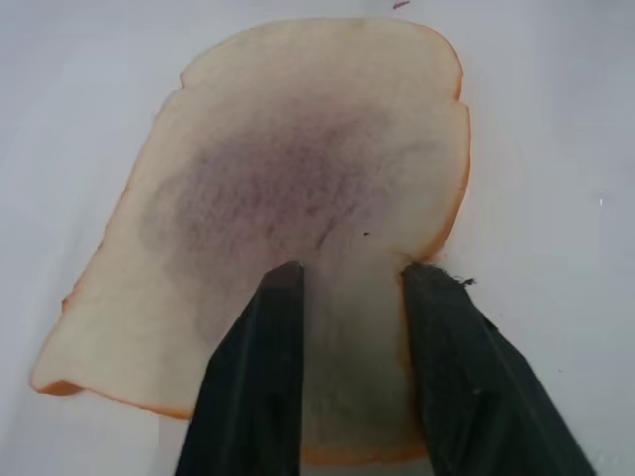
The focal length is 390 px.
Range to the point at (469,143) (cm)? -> 11
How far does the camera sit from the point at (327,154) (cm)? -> 12
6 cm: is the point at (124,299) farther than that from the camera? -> Yes.
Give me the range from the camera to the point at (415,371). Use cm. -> 9
